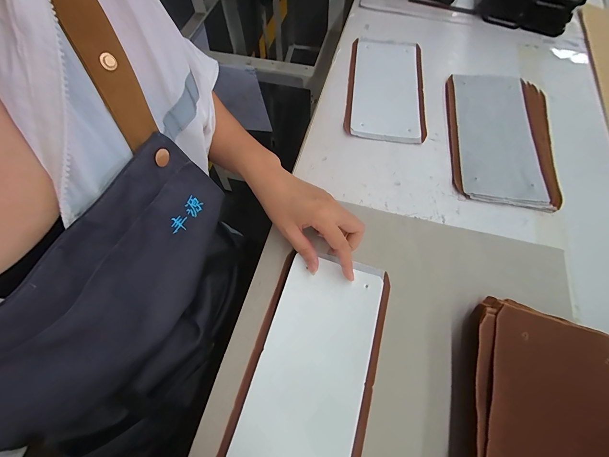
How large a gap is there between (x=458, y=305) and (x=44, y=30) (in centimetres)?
41.4

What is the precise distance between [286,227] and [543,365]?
0.940 ft

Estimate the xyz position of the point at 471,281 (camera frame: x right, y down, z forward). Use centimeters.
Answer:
(20.0, 6.4, 34.4)

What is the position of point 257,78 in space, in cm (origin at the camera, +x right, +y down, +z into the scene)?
(-11.7, -37.3, 71.2)

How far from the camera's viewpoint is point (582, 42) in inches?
21.31

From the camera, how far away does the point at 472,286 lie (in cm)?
34.1

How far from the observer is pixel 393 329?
1.115ft

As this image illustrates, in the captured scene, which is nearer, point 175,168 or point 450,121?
point 175,168

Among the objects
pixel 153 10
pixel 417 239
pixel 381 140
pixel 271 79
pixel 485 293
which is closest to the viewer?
pixel 153 10

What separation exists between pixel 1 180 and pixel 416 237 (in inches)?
15.13

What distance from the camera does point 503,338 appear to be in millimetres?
285

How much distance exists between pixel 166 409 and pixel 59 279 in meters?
0.24

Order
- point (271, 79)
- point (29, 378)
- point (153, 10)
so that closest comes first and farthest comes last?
point (29, 378)
point (153, 10)
point (271, 79)

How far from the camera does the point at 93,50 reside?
0.19 meters

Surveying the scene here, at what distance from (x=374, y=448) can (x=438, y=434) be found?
0.06 metres

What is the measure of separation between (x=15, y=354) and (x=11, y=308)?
0.04 metres

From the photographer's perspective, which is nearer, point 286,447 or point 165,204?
point 165,204

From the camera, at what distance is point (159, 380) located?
330 millimetres

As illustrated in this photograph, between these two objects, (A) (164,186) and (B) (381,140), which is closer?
(A) (164,186)

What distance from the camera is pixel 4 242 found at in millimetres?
170

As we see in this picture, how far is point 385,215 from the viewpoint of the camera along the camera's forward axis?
388 mm

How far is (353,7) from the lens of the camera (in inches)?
23.17

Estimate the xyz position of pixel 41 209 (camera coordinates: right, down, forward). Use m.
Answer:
(-0.168, -0.012, 0.183)
